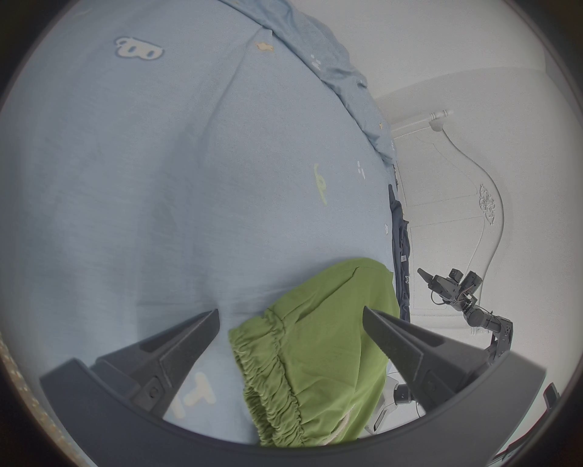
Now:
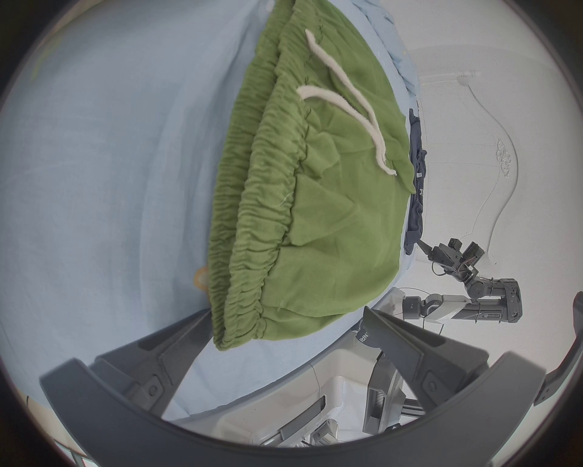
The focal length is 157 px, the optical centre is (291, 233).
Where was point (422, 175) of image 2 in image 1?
[406, 258]
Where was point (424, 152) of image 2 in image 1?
[406, 223]
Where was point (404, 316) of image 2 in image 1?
[397, 404]
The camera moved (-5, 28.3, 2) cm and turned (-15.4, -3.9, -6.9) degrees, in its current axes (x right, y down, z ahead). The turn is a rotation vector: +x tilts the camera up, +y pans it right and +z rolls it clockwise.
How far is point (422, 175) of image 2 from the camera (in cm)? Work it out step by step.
In image 1: (406, 258)
Lens distortion: too large to triangulate
Estimated depth ≈ 57.0 cm
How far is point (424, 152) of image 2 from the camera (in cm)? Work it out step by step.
In image 1: (406, 223)
Lens distortion: too large to triangulate
Estimated depth ≈ 64.1 cm
